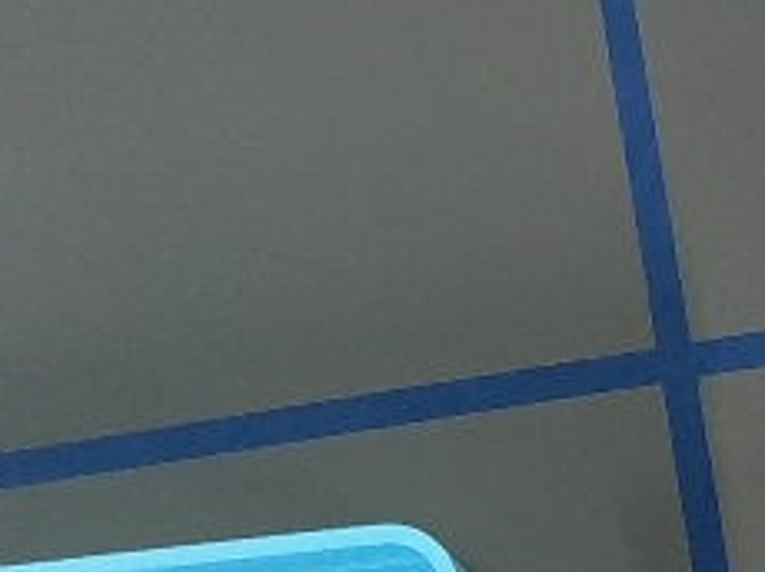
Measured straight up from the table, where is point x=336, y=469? About 0.0 inches
